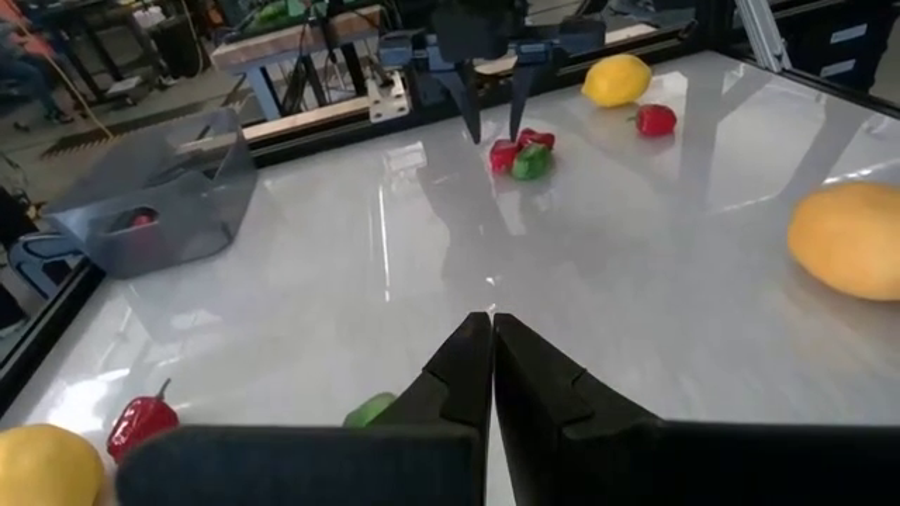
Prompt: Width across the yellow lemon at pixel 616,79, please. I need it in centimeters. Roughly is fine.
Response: About 6 centimeters across.

